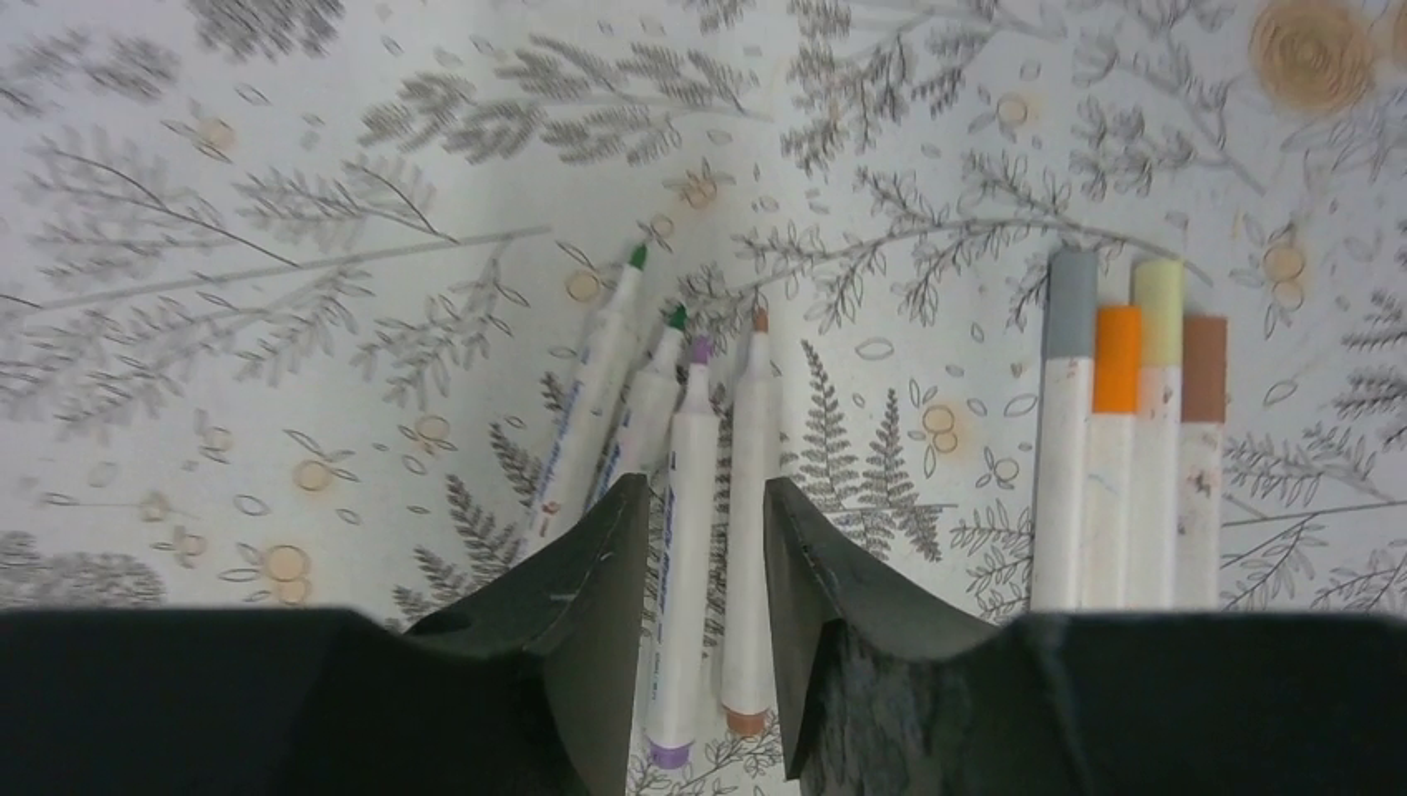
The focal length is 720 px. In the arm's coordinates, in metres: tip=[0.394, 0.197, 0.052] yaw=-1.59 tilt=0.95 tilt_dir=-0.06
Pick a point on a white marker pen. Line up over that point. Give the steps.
White marker pen: at (1067, 380)
Going straight down, the gripper lands at: (699, 486)
Offset right in the picture ≈ 0.101 m
Offset up in the picture ≈ 0.028 m
Picture right, in the arm's axes = (cos(yaw), sin(yaw)) = (cos(-1.59), sin(-1.59)) = (-0.019, -1.000)
Picture up, in the arm's axes = (-sin(yaw), cos(yaw)) = (1.000, -0.019)
Move = offset right × picture right + offset up × picture up = 0.101 × (-0.019, -1.000) + 0.028 × (1.000, -0.019) = (0.026, -0.102) m
Target = tip + move = (0.394, 0.197) + (0.026, -0.102) = (0.420, 0.095) m
Distance to move = √(0.026² + (-0.102)²) = 0.105 m
Lined up to begin with (within 0.02 m)? 0.105 ≥ 0.02, so no
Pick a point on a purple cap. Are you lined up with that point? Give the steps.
Purple cap: at (671, 758)
Going straight down, the gripper lands at: (699, 486)
Offset right in the picture ≈ -0.008 m
Offset up in the picture ≈ -0.070 m
Picture right, in the arm's axes = (cos(yaw), sin(yaw)) = (cos(-1.59), sin(-1.59)) = (-0.019, -1.000)
Picture up, in the arm's axes = (-sin(yaw), cos(yaw)) = (1.000, -0.019)
Move = offset right × picture right + offset up × picture up = -0.008 × (-0.019, -1.000) + (-0.070) × (1.000, -0.019) = (-0.070, 0.009) m
Target = tip + move = (0.394, 0.197) + (-0.070, 0.009) = (0.324, 0.206) m
Distance to move = √((-0.070)² + 0.009²) = 0.071 m
Lined up (within 0.02 m)? 0.071 ≥ 0.02, so no
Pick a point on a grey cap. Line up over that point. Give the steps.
Grey cap: at (1072, 277)
Going straight down, the gripper lands at: (699, 486)
Offset right in the picture ≈ 0.105 m
Offset up in the picture ≈ 0.057 m
Picture right, in the arm's axes = (cos(yaw), sin(yaw)) = (cos(-1.59), sin(-1.59)) = (-0.019, -1.000)
Picture up, in the arm's axes = (-sin(yaw), cos(yaw)) = (1.000, -0.019)
Move = offset right × picture right + offset up × picture up = 0.105 × (-0.019, -1.000) + 0.057 × (1.000, -0.019) = (0.055, -0.106) m
Target = tip + move = (0.394, 0.197) + (0.055, -0.106) = (0.449, 0.091) m
Distance to move = √(0.055² + (-0.106)²) = 0.119 m
Lined up to begin with (within 0.02 m)? 0.119 ≥ 0.02, so no
